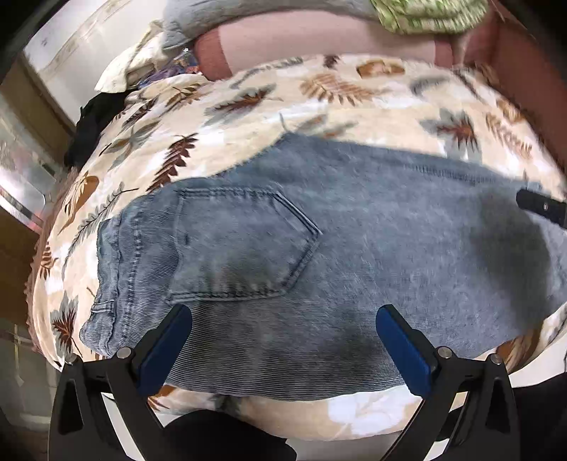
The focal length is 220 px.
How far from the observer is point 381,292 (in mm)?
153

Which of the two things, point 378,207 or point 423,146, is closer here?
point 378,207

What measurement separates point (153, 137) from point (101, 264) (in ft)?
0.97

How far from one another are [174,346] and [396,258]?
0.17 meters

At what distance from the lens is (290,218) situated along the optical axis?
0.621ft

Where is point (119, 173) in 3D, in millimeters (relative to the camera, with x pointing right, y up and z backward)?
(-315, 136, -318)

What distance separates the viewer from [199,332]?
0.476 ft

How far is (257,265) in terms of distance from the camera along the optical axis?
0.17 m

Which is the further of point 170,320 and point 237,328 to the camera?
point 237,328

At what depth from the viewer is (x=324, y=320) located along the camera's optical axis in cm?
14.8

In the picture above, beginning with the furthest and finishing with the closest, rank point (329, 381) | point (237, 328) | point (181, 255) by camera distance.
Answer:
point (181, 255), point (237, 328), point (329, 381)

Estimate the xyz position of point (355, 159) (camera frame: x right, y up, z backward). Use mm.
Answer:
(79, 92, -214)

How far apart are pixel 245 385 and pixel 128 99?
83.8cm

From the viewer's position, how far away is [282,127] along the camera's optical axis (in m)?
0.28

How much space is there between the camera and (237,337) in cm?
14.5

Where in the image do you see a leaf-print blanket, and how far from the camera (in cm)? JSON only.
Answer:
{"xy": [247, 117], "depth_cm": 31.4}

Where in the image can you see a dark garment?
(95,120)

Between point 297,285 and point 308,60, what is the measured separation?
58.0 centimetres

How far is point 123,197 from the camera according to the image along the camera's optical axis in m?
0.28
